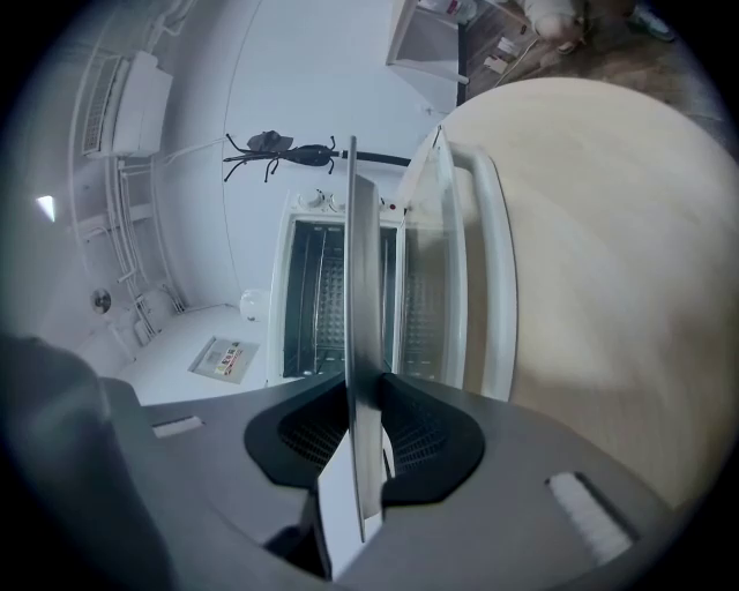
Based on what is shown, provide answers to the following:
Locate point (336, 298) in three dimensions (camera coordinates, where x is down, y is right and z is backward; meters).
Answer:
(0.017, -0.070, -0.349)

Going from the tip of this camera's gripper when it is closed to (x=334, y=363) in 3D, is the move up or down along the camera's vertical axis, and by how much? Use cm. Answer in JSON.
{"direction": "down", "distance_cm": 9.3}

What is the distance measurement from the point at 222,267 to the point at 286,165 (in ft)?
4.097

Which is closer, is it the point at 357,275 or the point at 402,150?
the point at 357,275

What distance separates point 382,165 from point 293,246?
1309 mm

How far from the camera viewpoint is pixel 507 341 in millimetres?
108

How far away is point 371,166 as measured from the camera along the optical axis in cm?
123.3

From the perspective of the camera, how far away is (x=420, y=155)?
0.307 m

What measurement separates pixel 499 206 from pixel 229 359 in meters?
1.851

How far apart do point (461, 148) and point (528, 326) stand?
0.539 feet

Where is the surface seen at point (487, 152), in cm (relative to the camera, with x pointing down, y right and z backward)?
(-13.9, 11.9, -13.0)

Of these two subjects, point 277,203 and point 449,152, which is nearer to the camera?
point 449,152

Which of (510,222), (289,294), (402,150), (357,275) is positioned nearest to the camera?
(357,275)

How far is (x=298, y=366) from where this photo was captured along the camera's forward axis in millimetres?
311

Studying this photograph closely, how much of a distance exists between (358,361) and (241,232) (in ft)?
6.191

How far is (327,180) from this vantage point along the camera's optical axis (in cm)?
127.0

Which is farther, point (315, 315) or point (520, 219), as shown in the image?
point (315, 315)

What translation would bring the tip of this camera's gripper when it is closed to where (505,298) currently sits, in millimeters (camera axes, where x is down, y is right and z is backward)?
(-47, 107, -5)

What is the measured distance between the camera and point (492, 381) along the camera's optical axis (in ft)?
0.352

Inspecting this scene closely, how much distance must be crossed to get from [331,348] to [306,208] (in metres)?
0.285

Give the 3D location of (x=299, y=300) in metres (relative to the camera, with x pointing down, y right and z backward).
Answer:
(0.022, -0.143, -0.335)

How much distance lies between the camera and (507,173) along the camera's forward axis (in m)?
0.113

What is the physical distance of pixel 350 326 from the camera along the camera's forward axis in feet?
0.300

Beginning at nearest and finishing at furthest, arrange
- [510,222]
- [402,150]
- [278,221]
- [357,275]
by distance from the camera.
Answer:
[357,275] < [510,222] < [402,150] < [278,221]

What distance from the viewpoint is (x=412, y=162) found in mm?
359

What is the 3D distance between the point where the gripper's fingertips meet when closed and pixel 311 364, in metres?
0.259

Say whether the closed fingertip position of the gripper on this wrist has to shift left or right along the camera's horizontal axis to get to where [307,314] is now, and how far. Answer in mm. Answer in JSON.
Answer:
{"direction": "left", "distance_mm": 119}
